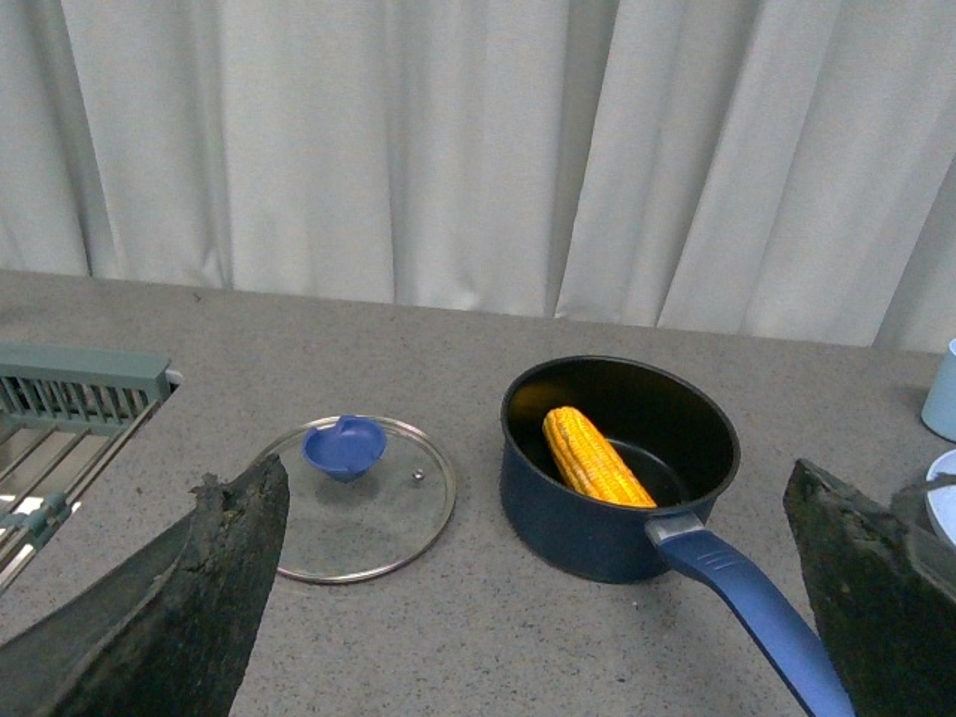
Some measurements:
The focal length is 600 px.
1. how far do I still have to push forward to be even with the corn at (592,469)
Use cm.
Roughly 25.6 cm
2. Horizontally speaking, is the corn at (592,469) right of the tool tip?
Yes
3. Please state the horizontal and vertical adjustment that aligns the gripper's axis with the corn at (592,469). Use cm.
7.3 cm right, 21.1 cm down
